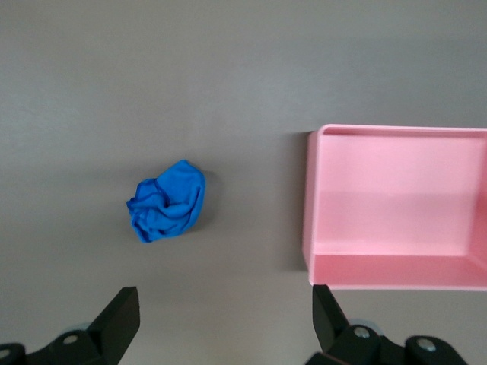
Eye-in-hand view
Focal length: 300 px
In the camera's frame, with x forward, y left, z up, what is the (x, y, z) position of the deep blue cloth wad in mm? (482, 129, -35)
